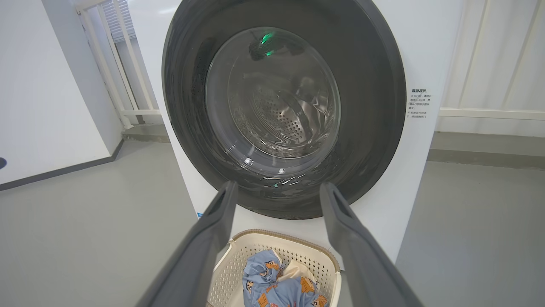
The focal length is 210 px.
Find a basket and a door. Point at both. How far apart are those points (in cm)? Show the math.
Basket: at (294, 247), depth: about 53.1 cm
Door: at (365, 127), depth: about 33.3 cm
Gap in the image plane: about 29.6 cm
Depth gap = 53.1 - 33.3 = 19.8 cm
Straight-line distance = sqrt(gap in the image plane^2 + depth gap^2) = sqrt(29.6^2 + 19.8^2) = 35.6 cm
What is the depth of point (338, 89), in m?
0.341
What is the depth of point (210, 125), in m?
0.488
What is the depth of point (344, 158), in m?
0.379
